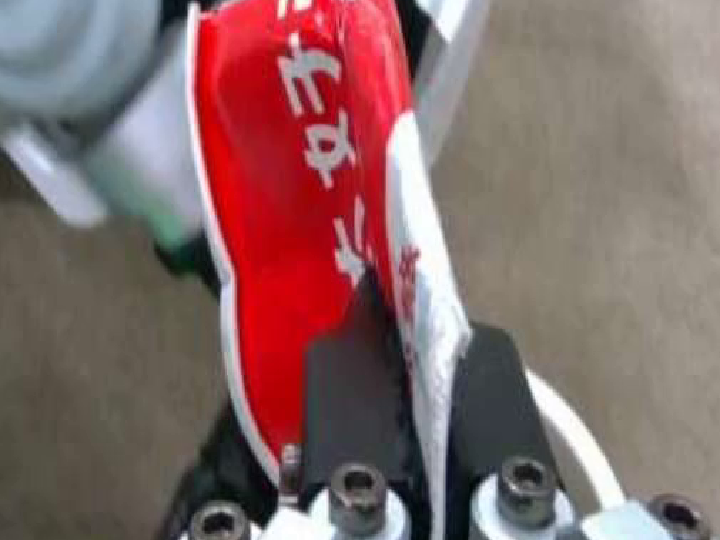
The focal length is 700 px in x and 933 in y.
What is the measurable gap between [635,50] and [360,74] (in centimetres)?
116.7

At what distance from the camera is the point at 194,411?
0.690 meters

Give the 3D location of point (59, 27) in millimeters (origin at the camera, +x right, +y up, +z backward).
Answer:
(-128, 77, -292)

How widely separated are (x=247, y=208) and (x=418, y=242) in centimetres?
5.5

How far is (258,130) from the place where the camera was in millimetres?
142

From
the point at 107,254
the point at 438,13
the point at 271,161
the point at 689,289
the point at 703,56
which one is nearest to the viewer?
the point at 271,161

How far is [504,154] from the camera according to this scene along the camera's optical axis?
981mm

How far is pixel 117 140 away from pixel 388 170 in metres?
0.249

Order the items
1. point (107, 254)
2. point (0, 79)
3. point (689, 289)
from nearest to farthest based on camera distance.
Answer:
point (0, 79) → point (107, 254) → point (689, 289)

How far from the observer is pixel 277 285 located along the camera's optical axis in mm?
152

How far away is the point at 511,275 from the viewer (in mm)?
873

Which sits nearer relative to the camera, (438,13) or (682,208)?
(438,13)

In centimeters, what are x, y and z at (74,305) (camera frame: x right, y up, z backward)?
(-30.5, -2.9, -72.8)

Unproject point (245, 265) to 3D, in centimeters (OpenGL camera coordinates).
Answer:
(-2.5, 0.1, -15.3)

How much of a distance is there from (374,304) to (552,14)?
3.721 feet

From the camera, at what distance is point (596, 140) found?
3.402ft

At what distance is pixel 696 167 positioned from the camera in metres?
1.056

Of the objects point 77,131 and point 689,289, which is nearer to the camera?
point 77,131

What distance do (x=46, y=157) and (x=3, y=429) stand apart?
393mm

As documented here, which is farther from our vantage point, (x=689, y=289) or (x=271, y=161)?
(x=689, y=289)

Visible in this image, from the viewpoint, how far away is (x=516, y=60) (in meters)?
1.088

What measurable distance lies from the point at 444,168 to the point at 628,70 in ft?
1.305

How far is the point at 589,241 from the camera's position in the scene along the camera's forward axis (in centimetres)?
93.3
